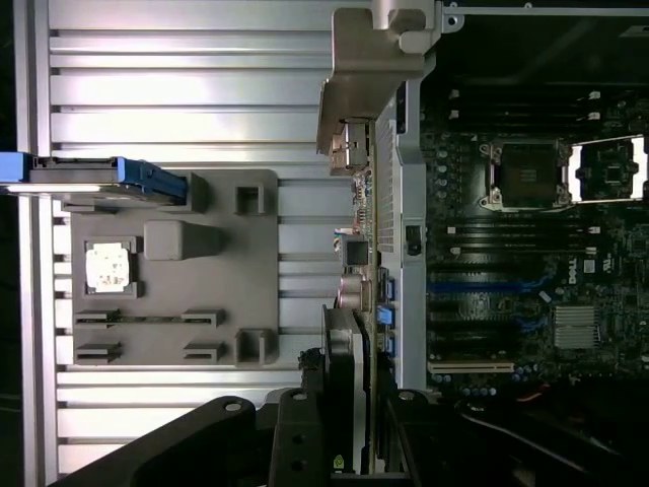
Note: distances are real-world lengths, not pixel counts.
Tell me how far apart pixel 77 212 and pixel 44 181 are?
14.2cm

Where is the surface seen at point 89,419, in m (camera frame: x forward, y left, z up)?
(0.433, 0.256, -0.187)

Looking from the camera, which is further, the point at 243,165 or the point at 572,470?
the point at 243,165

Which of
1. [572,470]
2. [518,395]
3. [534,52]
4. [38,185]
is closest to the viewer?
[572,470]

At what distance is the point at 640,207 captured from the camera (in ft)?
1.369

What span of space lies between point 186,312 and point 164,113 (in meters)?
0.214

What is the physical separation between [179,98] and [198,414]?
40.5 centimetres

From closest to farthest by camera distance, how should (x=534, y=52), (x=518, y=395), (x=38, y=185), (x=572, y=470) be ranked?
(x=572, y=470)
(x=38, y=185)
(x=534, y=52)
(x=518, y=395)

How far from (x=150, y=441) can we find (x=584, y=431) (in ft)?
1.293

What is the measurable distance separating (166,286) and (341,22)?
1.226 ft

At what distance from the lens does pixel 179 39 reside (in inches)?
16.66

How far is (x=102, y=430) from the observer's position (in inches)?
17.03

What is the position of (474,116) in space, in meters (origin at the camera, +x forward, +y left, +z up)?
(0.408, -0.155, 0.136)

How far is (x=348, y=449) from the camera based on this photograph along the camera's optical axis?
0.126 meters

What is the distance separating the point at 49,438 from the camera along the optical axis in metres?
0.432

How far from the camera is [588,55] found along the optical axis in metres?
0.341

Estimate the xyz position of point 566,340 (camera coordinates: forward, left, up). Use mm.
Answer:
(414, -254, -96)

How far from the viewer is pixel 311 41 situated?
1.392ft

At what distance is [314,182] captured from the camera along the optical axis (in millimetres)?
430

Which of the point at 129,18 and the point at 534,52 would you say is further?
the point at 129,18

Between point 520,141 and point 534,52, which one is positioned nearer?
point 534,52

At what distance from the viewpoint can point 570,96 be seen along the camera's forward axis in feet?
1.342
